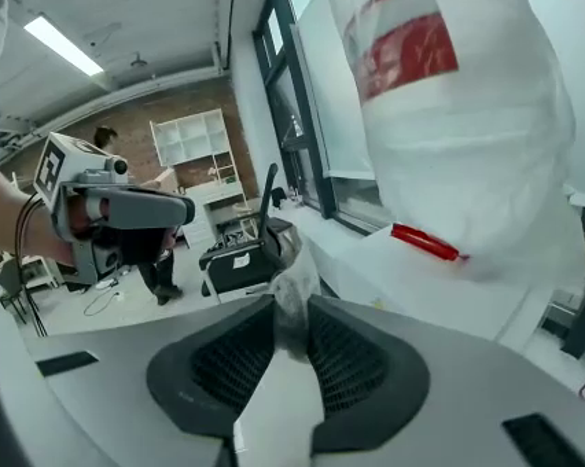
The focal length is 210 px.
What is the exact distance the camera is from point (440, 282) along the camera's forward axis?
21.8 cm

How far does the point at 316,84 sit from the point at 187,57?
8.002ft

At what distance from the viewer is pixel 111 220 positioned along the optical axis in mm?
160

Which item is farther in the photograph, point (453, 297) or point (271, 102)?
point (271, 102)

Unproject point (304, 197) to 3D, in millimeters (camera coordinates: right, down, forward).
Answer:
(142, -434, 2453)

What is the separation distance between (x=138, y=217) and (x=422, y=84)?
282 mm

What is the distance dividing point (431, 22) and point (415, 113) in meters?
0.081

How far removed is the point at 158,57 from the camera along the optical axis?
74.08 inches

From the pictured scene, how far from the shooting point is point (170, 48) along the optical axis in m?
1.827

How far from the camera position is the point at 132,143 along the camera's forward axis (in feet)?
8.322

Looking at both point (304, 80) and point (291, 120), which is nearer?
point (304, 80)

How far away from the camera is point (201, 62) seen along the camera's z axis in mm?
2380

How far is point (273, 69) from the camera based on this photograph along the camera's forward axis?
1.673 meters

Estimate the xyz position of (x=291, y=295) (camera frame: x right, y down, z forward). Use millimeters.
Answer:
(0, 33, 111)

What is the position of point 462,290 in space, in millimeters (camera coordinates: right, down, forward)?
(185, 70, 194)

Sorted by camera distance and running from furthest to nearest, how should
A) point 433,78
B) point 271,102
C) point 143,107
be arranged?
1. point 143,107
2. point 271,102
3. point 433,78

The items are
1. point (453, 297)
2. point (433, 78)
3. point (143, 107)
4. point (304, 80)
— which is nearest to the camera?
point (433, 78)

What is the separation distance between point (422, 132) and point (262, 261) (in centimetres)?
114.3

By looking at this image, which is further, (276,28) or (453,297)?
(276,28)

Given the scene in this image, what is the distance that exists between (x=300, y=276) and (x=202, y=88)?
11.831ft

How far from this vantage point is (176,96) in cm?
249.4

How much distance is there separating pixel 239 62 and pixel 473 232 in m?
2.777

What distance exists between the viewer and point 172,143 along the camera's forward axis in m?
2.631
